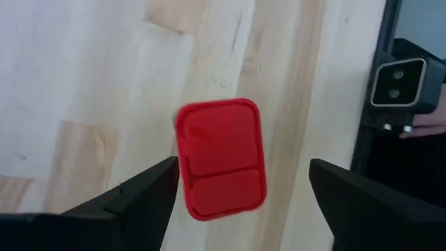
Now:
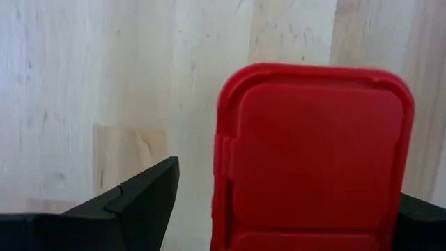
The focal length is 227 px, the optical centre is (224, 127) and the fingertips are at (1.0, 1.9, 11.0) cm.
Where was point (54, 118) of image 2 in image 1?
[27, 111]
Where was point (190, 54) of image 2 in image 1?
[144, 83]
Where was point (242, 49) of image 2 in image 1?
[179, 84]
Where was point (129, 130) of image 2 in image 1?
[90, 128]
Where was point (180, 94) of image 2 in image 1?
[133, 108]
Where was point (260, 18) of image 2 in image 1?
[193, 69]
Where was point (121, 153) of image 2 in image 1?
[80, 144]
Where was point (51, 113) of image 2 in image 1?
[26, 107]
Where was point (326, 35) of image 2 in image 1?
[234, 84]
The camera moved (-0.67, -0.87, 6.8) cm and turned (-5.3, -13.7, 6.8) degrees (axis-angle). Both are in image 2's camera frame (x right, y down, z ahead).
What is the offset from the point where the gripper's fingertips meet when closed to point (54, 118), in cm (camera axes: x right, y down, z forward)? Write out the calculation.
In image 1: (27, 111)
Lens distortion: small
Without the rotation = (27, 111) rotated by (5.3, 13.7, -6.8) degrees = (105, 111)
Disparity in x = 105 − 54 = 51 px
Pixels from centre = 105 − 224 = -119 px
Depth = (focal length × move right − pixels from centre × move ahead) ÷ disparity = (227 × (-0.67) − (-119) × 6.8) ÷ 51 = (-152.09 − (-809.2)) ÷ 51 = 657.11 ÷ 51 = 12.9 cm
Right of the camera ≈ -9.9 cm
Down from the camera ≈ -0.6 cm
Offset = (right, down, depth) − fingertips = (-9.9, -0.6, 12.9) − (1.0, 1.9, 11.0) = (-10.9, -2.5, 1.9) cm
If I closed now, would that point be between the fingertips? no
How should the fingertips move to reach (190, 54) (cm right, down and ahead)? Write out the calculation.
In image 1: (144, 83)
Lens distortion: small
Without the rotation = (144, 83) rotated by (5.3, 13.7, -6.8) degrees = (195, 70)
Disparity in y = 70 − 54 = 16 px
Pixels from centre = 70 − 127 = -57 px
Depth = (focal length × move down − pixels from centre × move ahead) ÷ disparity = (227 × (-0.87) − (-57) × 6.8) ÷ 16 = (-197.49 − (-387.6)) ÷ 16 = 190.11 ÷ 16 = 11.9 cm
Right of the camera = (x − centre x) × depth ÷ focal length = (190 − 224) × 11.9 ÷ 227 = -1.8 cm
Down from the camera = (y − centre y) × depth ÷ focal length = (54 − 127) × 11.9 ÷ 227 = -3.8 cm
Offset = (right, down, depth) − fingertips = (-1.8, -3.8, 11.9) − (1.0, 1.9, 11.0) = (-2.8, -5.7, 0.9) cm
If I closed now, would that point be between the fingertips? no
